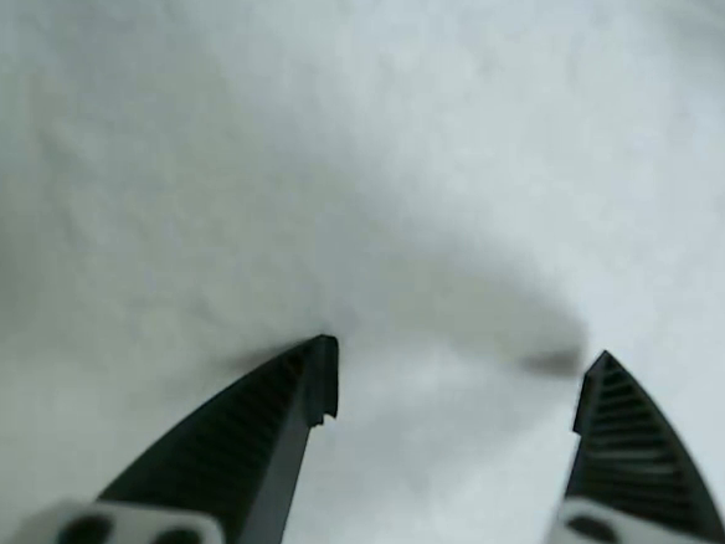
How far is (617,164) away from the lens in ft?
0.370

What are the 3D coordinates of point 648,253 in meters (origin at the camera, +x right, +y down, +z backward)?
(0.060, -0.004, -0.117)

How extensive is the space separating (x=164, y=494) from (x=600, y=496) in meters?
0.065

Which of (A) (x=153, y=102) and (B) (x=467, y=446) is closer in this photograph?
(A) (x=153, y=102)

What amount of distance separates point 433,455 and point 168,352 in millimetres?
63

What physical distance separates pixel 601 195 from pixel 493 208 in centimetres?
2.2

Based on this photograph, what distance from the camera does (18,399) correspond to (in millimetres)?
121

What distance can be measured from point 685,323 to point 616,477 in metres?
0.051

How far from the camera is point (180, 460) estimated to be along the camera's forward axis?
0.298ft

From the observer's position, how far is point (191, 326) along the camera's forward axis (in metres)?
0.118

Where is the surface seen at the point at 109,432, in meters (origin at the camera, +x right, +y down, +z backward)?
(-0.055, 0.035, -0.123)

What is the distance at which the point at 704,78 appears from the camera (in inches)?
4.29

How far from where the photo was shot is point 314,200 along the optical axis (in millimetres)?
113

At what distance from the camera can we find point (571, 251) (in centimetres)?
11.7

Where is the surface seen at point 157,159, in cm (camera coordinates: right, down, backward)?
(-4.0, -2.2, -11.0)

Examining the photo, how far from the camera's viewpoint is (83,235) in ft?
0.370

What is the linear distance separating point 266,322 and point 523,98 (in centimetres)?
6.9

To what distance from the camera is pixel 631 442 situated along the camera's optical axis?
0.094 metres

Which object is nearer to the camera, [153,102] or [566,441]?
[153,102]

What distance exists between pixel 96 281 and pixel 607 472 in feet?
0.333
